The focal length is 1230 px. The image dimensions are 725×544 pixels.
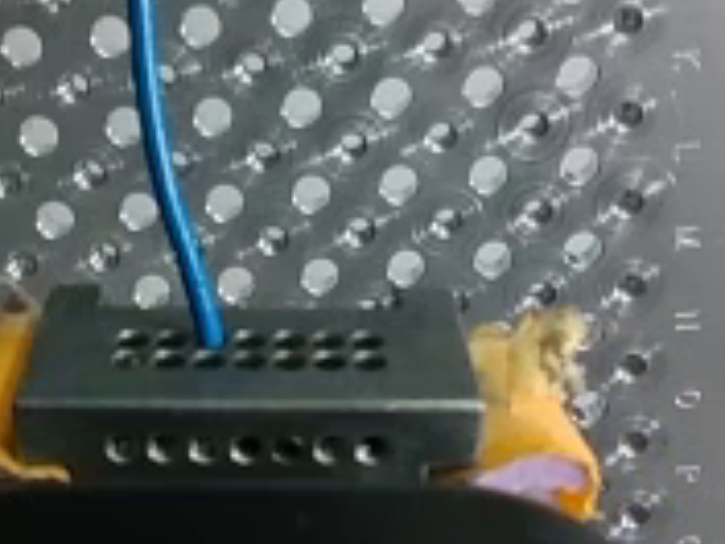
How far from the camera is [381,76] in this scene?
27.3 cm

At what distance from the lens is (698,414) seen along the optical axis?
30.3 centimetres

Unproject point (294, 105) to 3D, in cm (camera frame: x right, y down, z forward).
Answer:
(-1.5, -3.7, 27.4)

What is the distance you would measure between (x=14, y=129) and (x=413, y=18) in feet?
0.30

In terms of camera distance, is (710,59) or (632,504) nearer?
(710,59)

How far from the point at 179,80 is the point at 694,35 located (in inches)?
4.38

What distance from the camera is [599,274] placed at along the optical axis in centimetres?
29.0

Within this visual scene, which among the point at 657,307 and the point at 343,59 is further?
the point at 657,307

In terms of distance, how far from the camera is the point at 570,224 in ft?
0.94

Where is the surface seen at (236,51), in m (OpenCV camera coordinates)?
(-0.028, -0.048, 0.270)

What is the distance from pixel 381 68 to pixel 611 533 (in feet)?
0.43

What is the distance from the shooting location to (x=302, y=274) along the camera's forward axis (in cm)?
28.8

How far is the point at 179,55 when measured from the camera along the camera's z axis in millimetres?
270

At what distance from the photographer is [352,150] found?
280mm

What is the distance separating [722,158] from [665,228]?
0.064ft

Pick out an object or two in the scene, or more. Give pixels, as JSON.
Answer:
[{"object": "black rectangular connector", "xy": [240, 352]}]

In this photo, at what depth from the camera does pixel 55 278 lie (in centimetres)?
28.7

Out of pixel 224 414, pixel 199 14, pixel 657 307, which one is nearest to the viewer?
pixel 224 414
